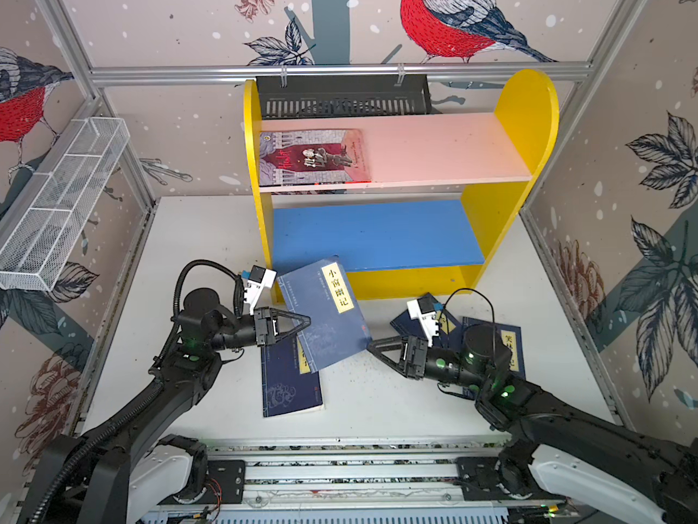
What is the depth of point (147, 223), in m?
1.226
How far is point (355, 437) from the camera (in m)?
0.808
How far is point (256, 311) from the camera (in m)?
0.677
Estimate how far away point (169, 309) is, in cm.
97.8
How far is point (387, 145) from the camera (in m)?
0.756
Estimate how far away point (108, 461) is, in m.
0.419
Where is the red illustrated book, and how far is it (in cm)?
(287, 158), 71.7 cm
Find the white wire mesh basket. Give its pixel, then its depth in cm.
(76, 173), 85.4 cm
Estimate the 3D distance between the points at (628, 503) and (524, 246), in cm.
71.8
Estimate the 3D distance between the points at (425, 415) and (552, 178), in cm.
77.4
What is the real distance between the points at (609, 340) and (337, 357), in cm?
67.1
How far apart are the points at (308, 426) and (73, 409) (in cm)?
53.0
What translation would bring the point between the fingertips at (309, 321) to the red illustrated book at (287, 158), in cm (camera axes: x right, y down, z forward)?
-3.9, -30.1, -1.6
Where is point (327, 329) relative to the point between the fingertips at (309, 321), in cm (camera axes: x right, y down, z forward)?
3.3, 1.4, -0.2
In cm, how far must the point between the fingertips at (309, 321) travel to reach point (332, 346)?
6.2
